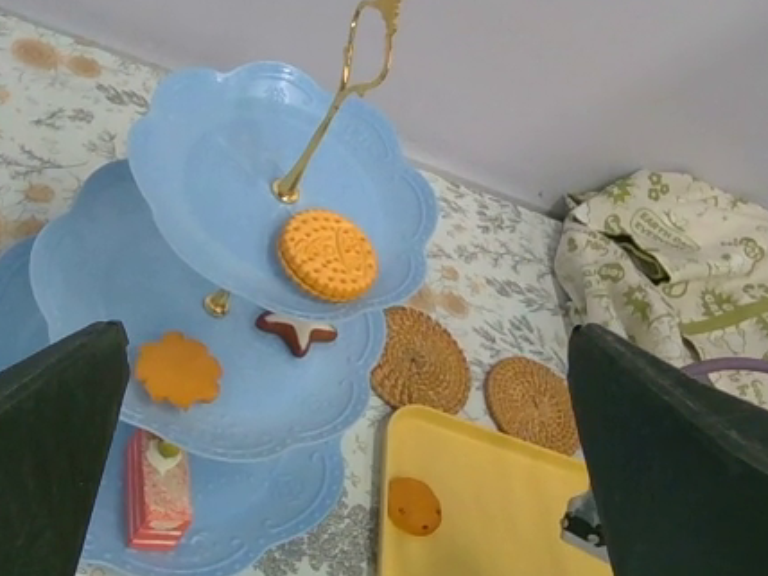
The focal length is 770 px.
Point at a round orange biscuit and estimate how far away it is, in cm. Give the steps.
Location: (325, 253)
Edges: (284, 228), (371, 286)
Span in the image = sqrt((371 - 284)**2 + (286 - 228)**2) = 105 px
True span ~ 4.7 cm
Depth = focal length * true span / span in the image = 770 * 4.7 / 105 = 34.5 cm
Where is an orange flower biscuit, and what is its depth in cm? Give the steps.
Location: (178, 368)
Edges: (170, 404), (187, 337)
Span in the image = sqrt((187 - 170)**2 + (404 - 337)**2) = 69 px
True span ~ 3.7 cm
Depth = focal length * true span / span in the image = 770 * 3.7 / 69 = 41.3 cm
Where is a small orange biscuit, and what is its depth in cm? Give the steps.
Location: (415, 506)
Edges: (413, 478), (413, 535)
Span in the image = 535 - 478 = 57 px
True span ~ 3.9 cm
Depth = focal length * true span / span in the image = 770 * 3.9 / 57 = 52.7 cm
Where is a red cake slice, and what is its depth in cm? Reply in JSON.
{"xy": [157, 490], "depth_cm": 42.0}
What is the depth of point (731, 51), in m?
0.767
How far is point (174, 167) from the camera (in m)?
0.349
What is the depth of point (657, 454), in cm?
10.6
